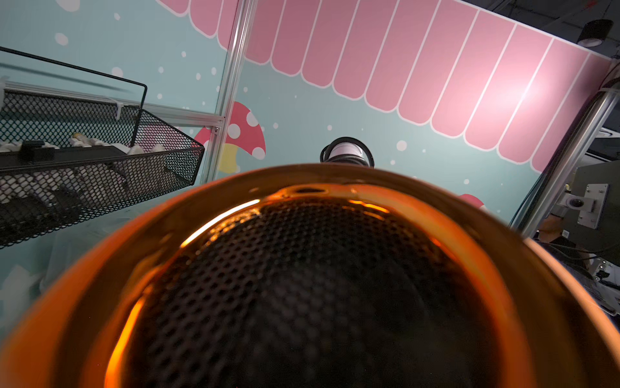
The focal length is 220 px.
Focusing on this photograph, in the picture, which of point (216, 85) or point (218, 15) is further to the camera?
point (216, 85)

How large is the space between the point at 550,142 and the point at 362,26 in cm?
61.6

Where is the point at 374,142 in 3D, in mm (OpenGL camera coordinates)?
(191, 135, -679)

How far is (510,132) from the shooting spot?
24.44 inches

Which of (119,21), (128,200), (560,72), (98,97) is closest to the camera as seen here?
(128,200)

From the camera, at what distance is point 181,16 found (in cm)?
48.6

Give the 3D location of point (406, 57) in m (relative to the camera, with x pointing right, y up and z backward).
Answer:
(0.267, 0.350, -0.619)

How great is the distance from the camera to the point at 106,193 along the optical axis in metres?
0.272

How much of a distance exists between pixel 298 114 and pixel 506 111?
598 millimetres

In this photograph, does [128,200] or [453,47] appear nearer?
[128,200]

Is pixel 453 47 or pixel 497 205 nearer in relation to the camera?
pixel 453 47

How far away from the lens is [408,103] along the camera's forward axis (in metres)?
0.642

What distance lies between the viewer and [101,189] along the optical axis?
264 millimetres

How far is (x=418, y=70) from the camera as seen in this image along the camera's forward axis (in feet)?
2.037

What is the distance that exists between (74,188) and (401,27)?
0.758 metres

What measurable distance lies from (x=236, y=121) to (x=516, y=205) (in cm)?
92.0

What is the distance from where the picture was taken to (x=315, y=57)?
0.656 m

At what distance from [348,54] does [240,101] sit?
366 millimetres

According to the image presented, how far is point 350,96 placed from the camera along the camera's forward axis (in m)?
0.663

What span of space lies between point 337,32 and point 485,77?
1.414 feet

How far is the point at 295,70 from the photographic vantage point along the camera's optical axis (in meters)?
0.671

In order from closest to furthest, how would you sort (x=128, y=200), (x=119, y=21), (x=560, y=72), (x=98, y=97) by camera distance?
(x=128, y=200) < (x=98, y=97) < (x=119, y=21) < (x=560, y=72)

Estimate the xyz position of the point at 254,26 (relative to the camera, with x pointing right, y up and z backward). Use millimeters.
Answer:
(-179, 463, -665)
